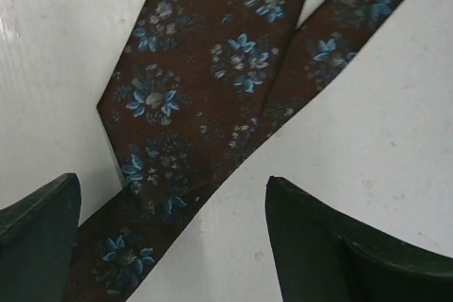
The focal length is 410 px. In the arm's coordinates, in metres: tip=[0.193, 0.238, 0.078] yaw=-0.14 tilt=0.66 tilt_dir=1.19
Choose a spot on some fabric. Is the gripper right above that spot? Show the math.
Fabric: at (220, 70)
Where the gripper would land: (150, 145)
Offset right in the picture ≈ 0.035 m
Offset up in the picture ≈ 0.037 m
Picture right, in the arm's axes = (cos(yaw), sin(yaw)) = (cos(-0.14), sin(-0.14)) = (0.990, -0.140)
Picture up, in the arm's axes = (-sin(yaw), cos(yaw)) = (0.140, 0.990)
Move = offset right × picture right + offset up × picture up = 0.035 × (0.990, -0.140) + 0.037 × (0.140, 0.990) = (0.040, 0.032) m
Goal = tip + move = (0.193, 0.238) + (0.040, 0.032) = (0.233, 0.270) m
Length of the move = √(0.040² + 0.032²) = 0.051 m
Lined up (within 0.02 m)? 0.051 ≥ 0.02, so no
